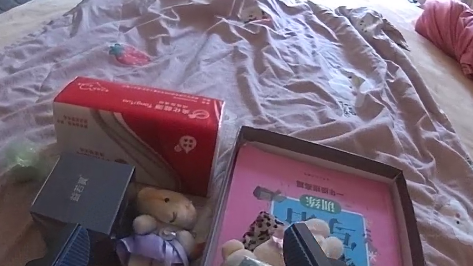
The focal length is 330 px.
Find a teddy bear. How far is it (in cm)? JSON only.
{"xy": [161, 234], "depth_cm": 28.2}
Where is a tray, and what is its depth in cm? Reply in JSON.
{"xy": [414, 234], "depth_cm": 28.6}
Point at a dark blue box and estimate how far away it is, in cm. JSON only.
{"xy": [85, 197], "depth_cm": 25.9}
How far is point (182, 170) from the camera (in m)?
0.332
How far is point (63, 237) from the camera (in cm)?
10.1
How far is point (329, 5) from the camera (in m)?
0.883
